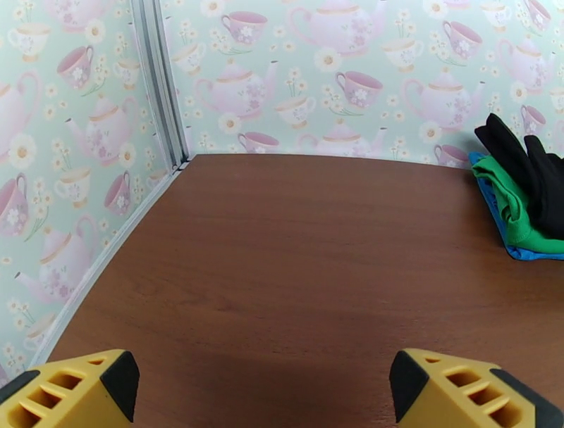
In this image, the depth of point x=105, y=77 is roughly 31.1cm.
From where the picture was taken, point x=163, y=46 is about 37.9cm away.
The z-distance from the camera to point x=507, y=205 is 23.8cm.
The range from the camera to point x=222, y=208 is 34.4cm.
The depth of point x=201, y=112 is 45.1cm.
From the camera's viewpoint, the closer of point x=169, y=293 and point x=328, y=203 is point x=169, y=293.
The segment joining point x=507, y=205 and point x=222, y=208 has a length of 33.1cm.
